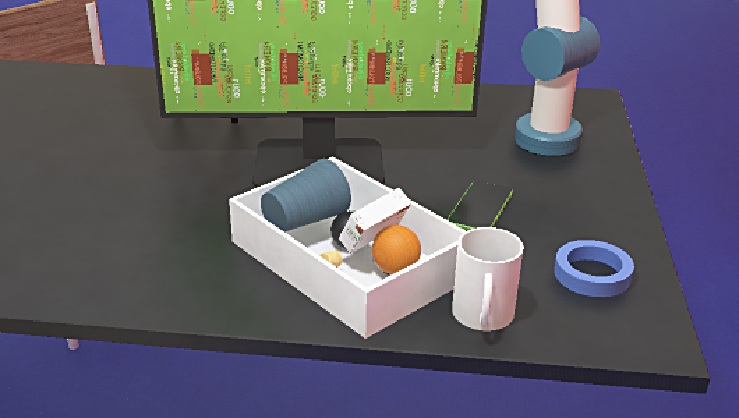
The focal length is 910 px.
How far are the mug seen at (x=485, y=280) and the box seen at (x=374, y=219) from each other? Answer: 19 cm
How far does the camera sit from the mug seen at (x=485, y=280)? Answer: 114 cm
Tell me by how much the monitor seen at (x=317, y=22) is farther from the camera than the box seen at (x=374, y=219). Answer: 20 cm
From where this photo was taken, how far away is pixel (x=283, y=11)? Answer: 142 cm
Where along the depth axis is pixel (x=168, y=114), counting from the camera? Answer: 151 cm
